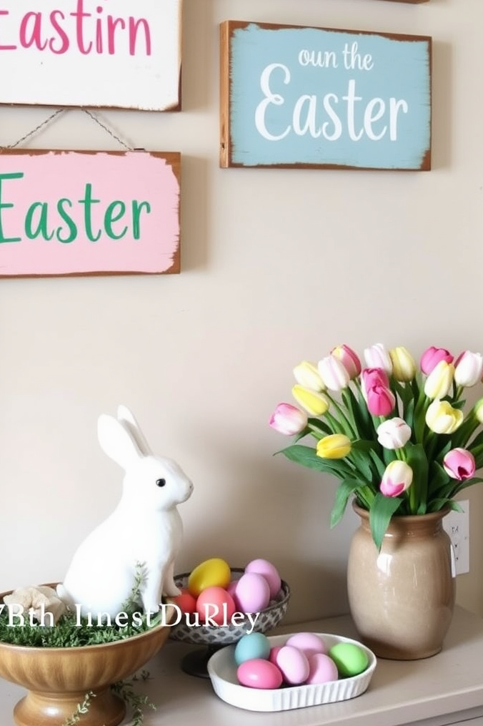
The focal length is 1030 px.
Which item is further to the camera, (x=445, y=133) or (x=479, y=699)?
(x=445, y=133)

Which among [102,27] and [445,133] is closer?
[102,27]

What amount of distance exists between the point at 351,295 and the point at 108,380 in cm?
42

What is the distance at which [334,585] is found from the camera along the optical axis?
168 cm

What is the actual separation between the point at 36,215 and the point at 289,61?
0.45 meters

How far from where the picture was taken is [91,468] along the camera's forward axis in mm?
1469

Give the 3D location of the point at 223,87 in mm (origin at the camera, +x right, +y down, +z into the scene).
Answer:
(-26, -402, 1485)

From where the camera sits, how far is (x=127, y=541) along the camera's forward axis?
1.31 m

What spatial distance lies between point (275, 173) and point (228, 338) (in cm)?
26

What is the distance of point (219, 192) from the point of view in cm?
152

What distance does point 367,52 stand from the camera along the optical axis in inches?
62.0

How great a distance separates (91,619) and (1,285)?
0.45 m

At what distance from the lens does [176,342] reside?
4.95 feet

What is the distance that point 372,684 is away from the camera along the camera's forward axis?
4.62 feet

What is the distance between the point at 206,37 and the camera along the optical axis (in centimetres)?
149

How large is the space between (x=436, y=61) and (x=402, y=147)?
171mm

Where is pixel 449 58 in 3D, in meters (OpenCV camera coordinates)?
(0.34, -0.50, 1.68)

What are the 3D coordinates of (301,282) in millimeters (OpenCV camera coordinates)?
(92, -124, 1594)

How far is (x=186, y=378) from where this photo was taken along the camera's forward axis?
5.00ft

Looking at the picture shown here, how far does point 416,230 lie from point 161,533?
0.68 meters
